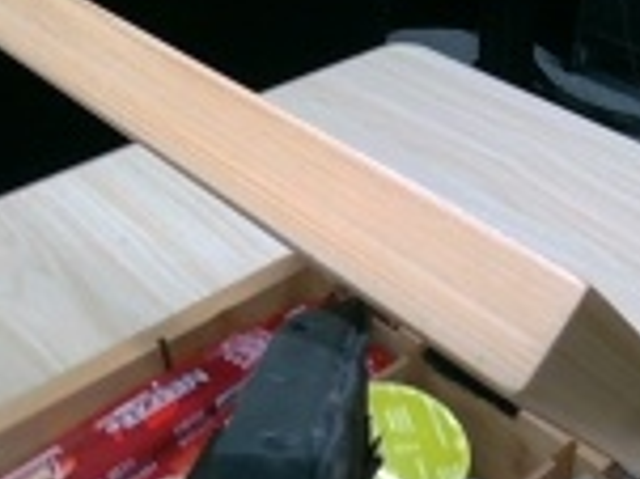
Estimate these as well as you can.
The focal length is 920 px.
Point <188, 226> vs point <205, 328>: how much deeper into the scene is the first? 182 millimetres farther.
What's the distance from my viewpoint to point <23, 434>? Looks like 323 millimetres.
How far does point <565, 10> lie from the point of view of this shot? Approximately 1851 millimetres.
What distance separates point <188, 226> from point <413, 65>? My estimate is 244 millimetres.
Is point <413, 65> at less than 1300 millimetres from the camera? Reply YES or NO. YES.
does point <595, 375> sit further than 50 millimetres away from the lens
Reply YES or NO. YES.
